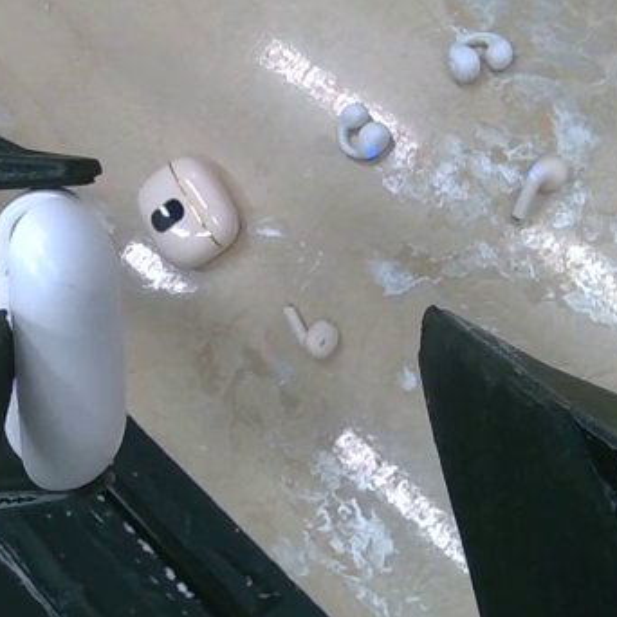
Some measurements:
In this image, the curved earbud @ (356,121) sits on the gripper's right.
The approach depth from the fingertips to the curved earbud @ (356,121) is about 17.9 cm.
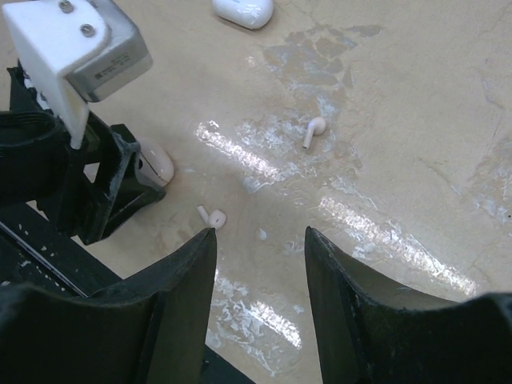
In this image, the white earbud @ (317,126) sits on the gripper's right.
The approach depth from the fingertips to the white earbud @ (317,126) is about 14.5 cm.
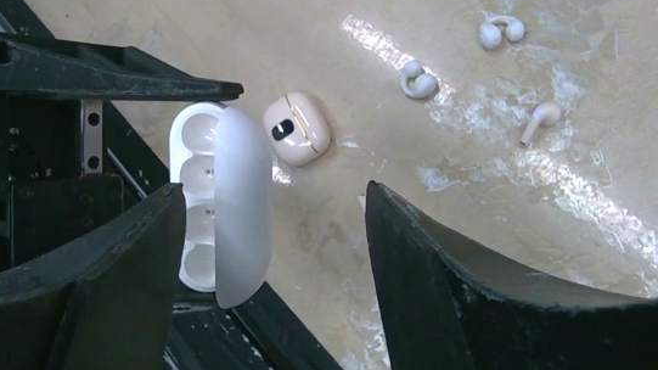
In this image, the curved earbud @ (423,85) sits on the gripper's right.
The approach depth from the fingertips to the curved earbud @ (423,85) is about 15.6 cm.
